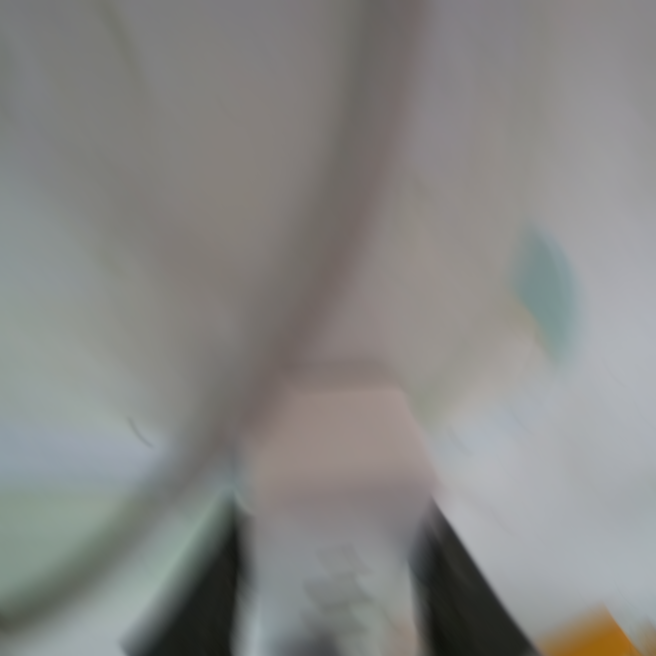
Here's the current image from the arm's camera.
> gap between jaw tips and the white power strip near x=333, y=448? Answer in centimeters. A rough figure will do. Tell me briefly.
3 cm, roughly.
